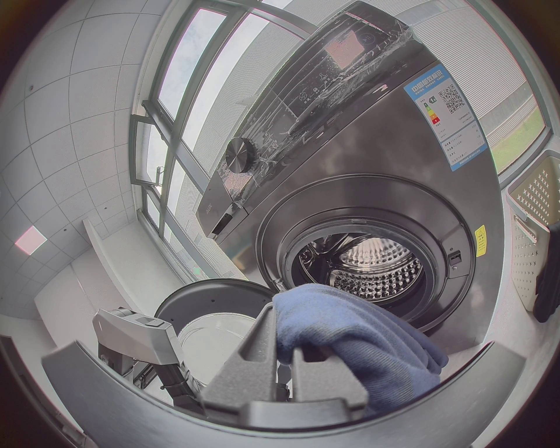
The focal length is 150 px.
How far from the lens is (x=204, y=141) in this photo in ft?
4.13

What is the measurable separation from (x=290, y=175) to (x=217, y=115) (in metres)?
1.32

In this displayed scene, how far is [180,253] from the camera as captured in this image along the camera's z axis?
3000 millimetres

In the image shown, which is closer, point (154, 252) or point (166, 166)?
point (166, 166)

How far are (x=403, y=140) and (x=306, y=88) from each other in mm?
126

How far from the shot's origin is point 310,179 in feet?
0.67

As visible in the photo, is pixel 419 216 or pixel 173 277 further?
pixel 173 277

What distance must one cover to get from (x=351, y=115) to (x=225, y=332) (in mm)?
462

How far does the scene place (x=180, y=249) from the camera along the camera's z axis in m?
2.85

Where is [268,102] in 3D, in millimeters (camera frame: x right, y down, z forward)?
(-16, -166, 174)

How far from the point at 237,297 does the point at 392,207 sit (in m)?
0.36

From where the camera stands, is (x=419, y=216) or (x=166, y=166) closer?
(x=419, y=216)

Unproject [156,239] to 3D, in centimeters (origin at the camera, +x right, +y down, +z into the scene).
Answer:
(-303.0, 37.6, 305.7)

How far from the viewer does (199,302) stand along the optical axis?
0.32m

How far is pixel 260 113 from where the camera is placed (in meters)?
0.19

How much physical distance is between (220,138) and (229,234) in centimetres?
117.2

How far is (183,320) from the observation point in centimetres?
29.9

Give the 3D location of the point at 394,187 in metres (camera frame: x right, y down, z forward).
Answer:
(0.141, -0.045, 0.158)

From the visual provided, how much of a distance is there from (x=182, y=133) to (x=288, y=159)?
1806 mm

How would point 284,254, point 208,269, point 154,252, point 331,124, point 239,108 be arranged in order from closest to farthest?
1. point 331,124
2. point 284,254
3. point 239,108
4. point 208,269
5. point 154,252

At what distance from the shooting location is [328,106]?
0.460 ft

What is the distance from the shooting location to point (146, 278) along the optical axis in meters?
2.56

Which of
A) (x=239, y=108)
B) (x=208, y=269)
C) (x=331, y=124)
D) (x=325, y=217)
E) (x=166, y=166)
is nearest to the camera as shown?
(x=331, y=124)
